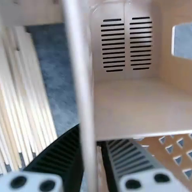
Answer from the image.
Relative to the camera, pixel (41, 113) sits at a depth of 225 mm.
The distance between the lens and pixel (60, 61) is 205 mm.
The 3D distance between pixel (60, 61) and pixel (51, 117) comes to 71 mm.
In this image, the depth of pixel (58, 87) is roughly 215 mm.
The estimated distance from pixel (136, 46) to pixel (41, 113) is 144 mm.
